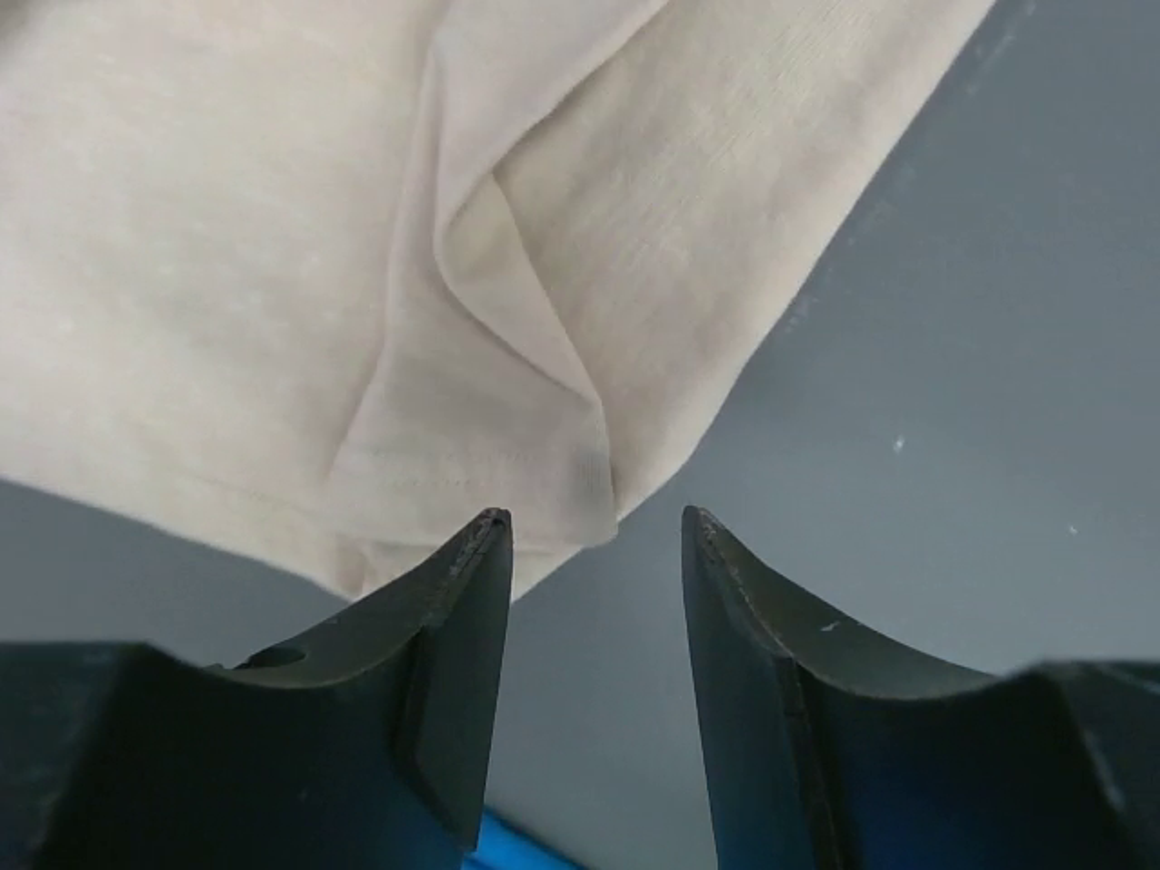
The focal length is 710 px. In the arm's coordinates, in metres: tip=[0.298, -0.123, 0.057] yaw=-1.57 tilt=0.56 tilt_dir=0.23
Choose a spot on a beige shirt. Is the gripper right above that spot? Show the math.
Beige shirt: at (272, 236)
Spot straight below the gripper: (610, 478)
Gap right in the picture: about -0.086 m
Gap up in the picture: about 0.058 m
Picture right, in the arm's axes = (cos(yaw), sin(yaw)) = (cos(-1.57), sin(-1.57)) = (0.001, -1.000)
Picture up, in the arm's axes = (-sin(yaw), cos(yaw)) = (1.000, 0.001)
Move = gap right * picture right + gap up * picture up = -0.086 * (0.001, -1.000) + 0.058 * (1.000, 0.001) = (0.058, 0.086) m
New position = tip + move = (0.298, -0.123) + (0.058, 0.086) = (0.356, -0.037) m
Length of the move = sqrt(0.058^2 + 0.086^2) = 0.104 m
Lined up (within 0.02 m)? 0.104 >= 0.02, so no
